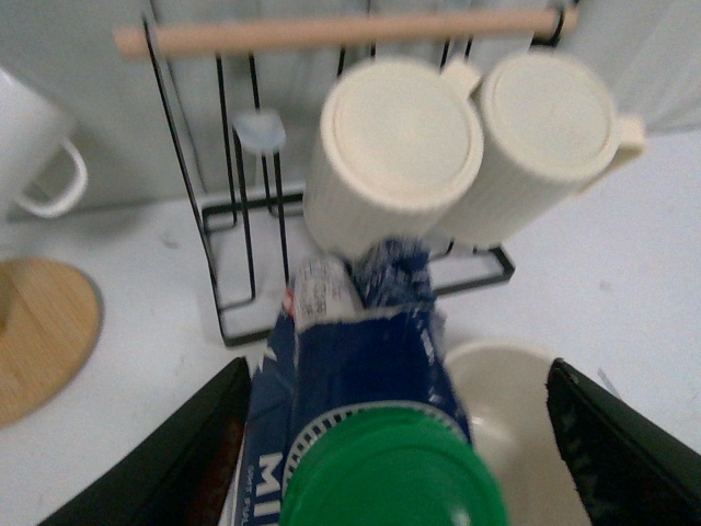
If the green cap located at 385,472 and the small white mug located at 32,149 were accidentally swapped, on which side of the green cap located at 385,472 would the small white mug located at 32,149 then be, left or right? right
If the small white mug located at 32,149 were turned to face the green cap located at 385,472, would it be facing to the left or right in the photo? right
